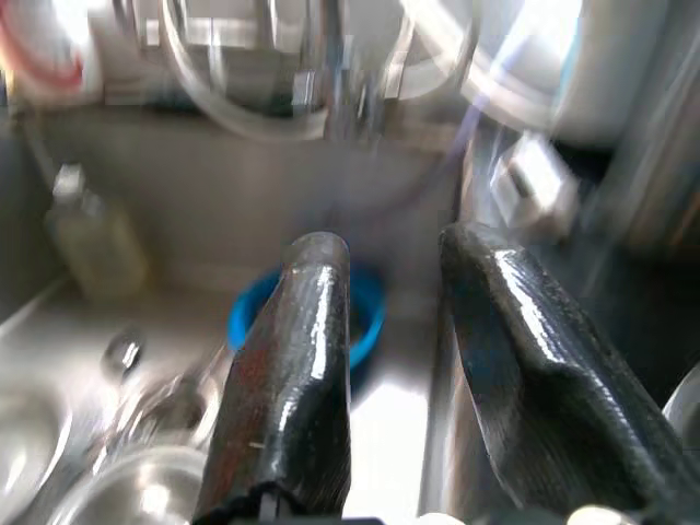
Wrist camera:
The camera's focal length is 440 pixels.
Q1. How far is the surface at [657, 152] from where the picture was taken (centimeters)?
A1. 20.6 centimeters

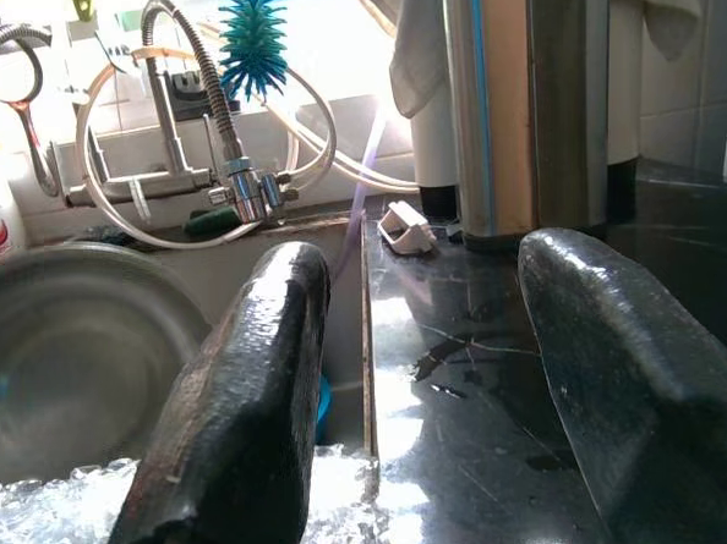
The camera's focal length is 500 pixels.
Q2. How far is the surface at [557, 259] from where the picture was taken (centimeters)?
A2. 8.2 centimeters

